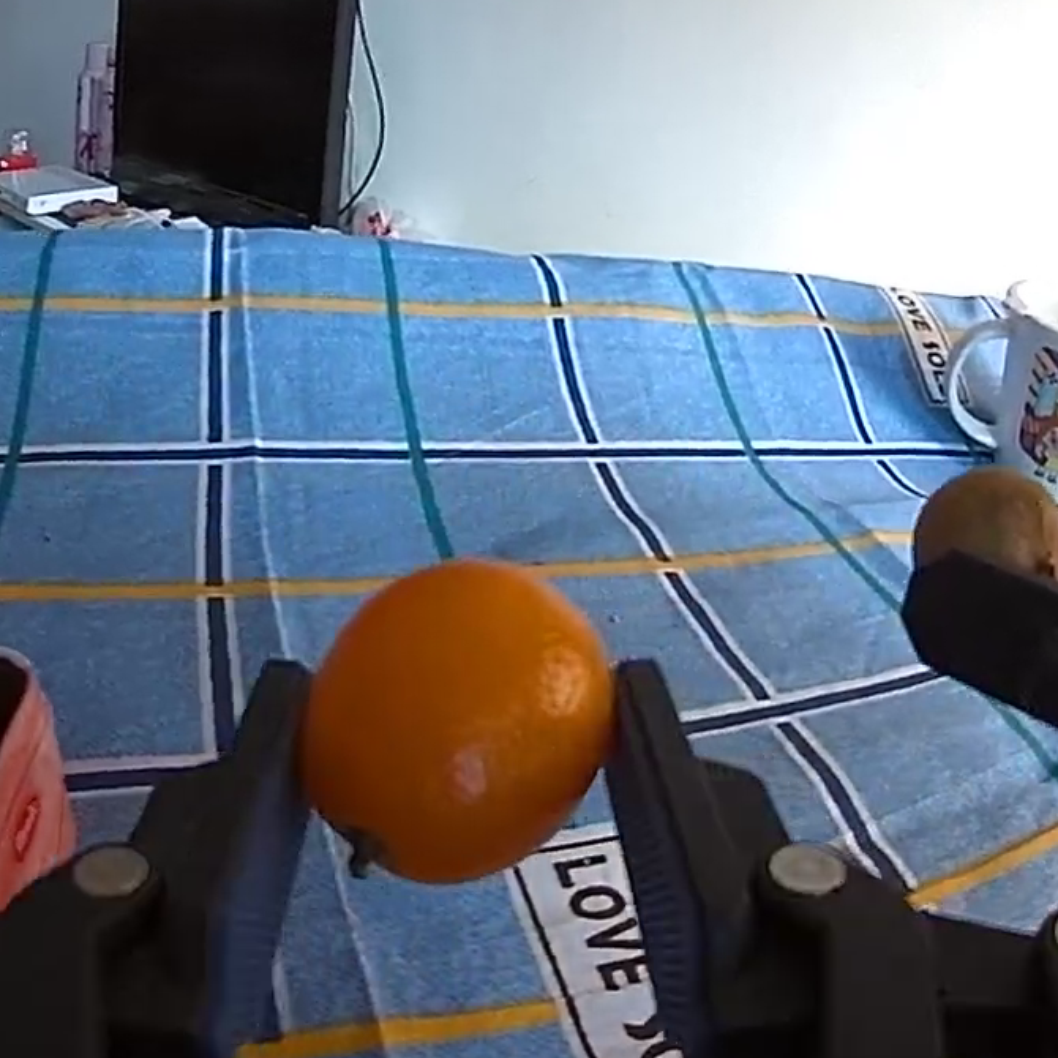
For the orange seen at [455, 728], the width is 33 mm.
Comparing the orange seen at [455, 728] with the television, the object at greater depth is the television.
